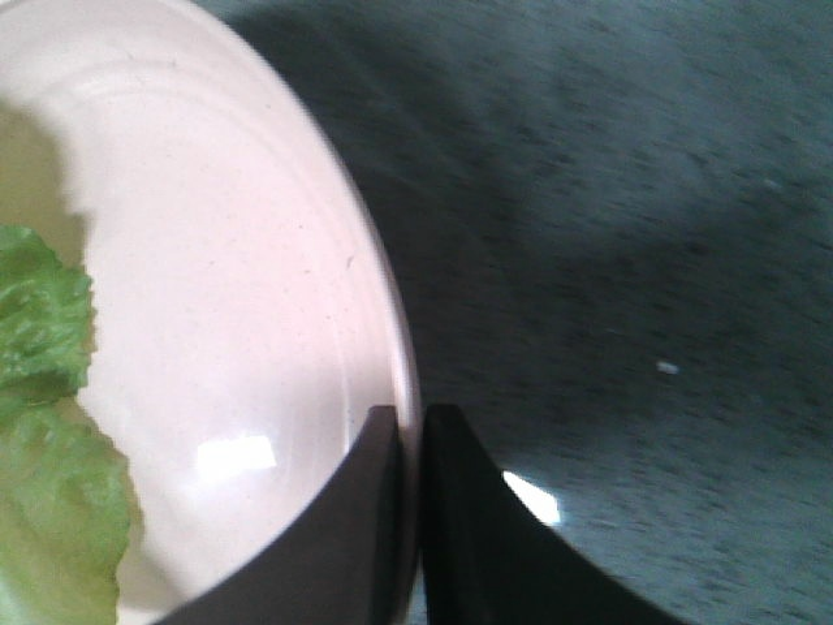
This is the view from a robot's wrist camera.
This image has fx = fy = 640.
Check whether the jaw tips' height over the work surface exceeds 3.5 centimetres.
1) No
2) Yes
2

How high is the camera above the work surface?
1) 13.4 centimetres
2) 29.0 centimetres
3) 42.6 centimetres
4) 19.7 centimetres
4

